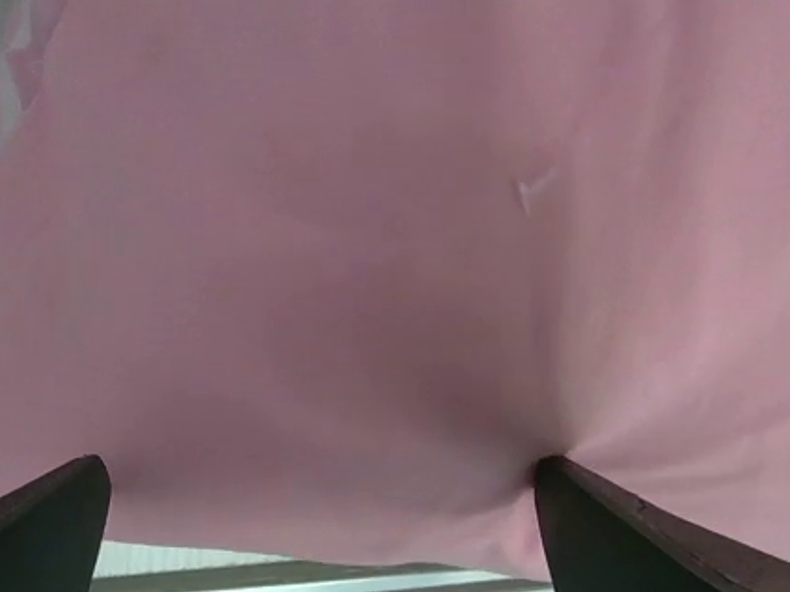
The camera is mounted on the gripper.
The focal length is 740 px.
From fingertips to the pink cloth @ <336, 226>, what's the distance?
The gap between the jaw tips and the pink cloth @ <336, 226> is about 5.1 centimetres.
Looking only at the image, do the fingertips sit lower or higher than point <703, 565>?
The fingertips are higher in the image.
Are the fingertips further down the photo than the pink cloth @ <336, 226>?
Yes.
